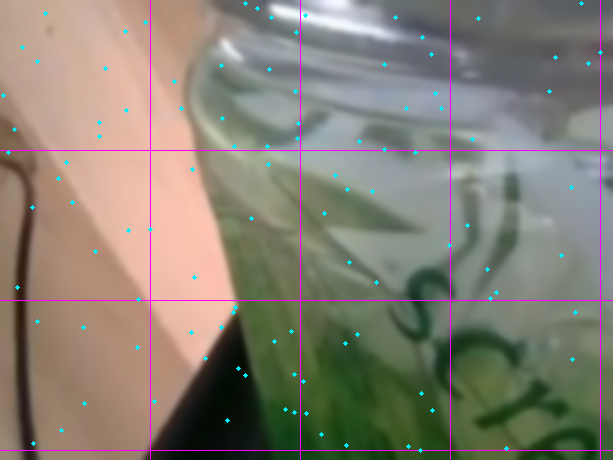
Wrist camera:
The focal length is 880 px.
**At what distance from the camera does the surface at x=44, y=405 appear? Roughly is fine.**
~40 centimetres

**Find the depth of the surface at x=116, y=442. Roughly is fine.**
~43 centimetres

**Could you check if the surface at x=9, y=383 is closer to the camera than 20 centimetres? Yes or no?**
No

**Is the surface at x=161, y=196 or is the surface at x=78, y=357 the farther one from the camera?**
The surface at x=161, y=196

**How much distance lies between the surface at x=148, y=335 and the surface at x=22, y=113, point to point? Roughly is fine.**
~15 centimetres

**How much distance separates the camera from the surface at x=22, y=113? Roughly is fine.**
~56 centimetres

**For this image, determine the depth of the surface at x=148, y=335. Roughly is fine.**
~52 centimetres

